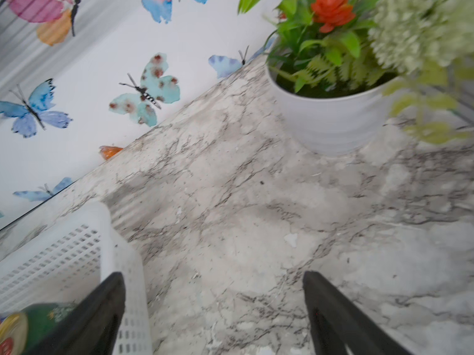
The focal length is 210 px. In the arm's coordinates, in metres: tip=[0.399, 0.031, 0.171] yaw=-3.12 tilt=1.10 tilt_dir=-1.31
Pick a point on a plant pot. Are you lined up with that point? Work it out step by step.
Plant pot: at (329, 121)
Where the gripper would land, going straight down: (277, 304)
Offset right in the picture ≈ 0.085 m
Offset up in the picture ≈ 0.127 m
Picture right, in the arm's axes = (cos(yaw), sin(yaw)) = (cos(-3.12), sin(-3.12)) = (-1.000, -0.022)
Picture up, in the arm's axes = (-sin(yaw), cos(yaw)) = (0.022, -1.000)
Move = offset right * picture right + offset up * picture up = 0.085 * (-1.000, -0.022) + 0.127 * (0.022, -1.000) = (-0.082, -0.129) m
New position = tip + move = (0.399, 0.031) + (-0.082, -0.129) = (0.317, -0.098) m
Length of the move = sqrt((-0.082)^2 + (-0.129)^2) = 0.153 m
Lined up (within 0.02 m)? 0.153 >= 0.02, so no
